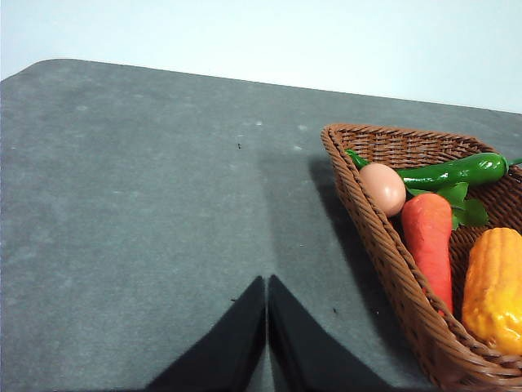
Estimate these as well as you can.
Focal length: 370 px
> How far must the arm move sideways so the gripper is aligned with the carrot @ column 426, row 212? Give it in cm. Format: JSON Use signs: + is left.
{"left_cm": -13.2}
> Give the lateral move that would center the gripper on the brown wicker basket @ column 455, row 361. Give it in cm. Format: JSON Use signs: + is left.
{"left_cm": -9.1}
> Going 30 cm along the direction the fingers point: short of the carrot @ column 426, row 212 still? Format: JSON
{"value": false}
